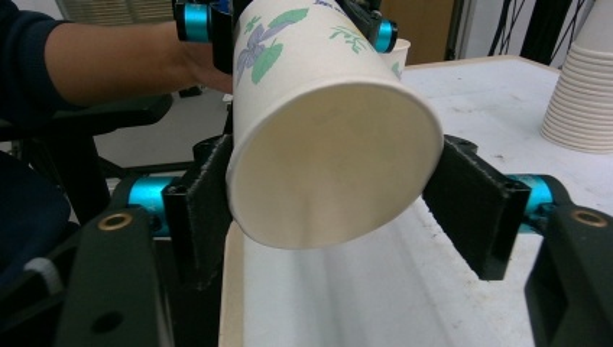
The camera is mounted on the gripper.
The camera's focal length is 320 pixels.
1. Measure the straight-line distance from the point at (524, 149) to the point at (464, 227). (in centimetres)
They're about 30.7 cm apart.
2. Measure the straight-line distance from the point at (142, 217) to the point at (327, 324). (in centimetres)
They're about 14.9 cm apart.
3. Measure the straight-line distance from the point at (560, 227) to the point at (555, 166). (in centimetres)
They're about 29.8 cm apart.
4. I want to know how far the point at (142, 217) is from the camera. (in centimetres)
The depth is 6.9 cm.
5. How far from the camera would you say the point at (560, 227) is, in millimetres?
Around 64 mm.
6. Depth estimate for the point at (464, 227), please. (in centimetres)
Approximately 8.4 cm.
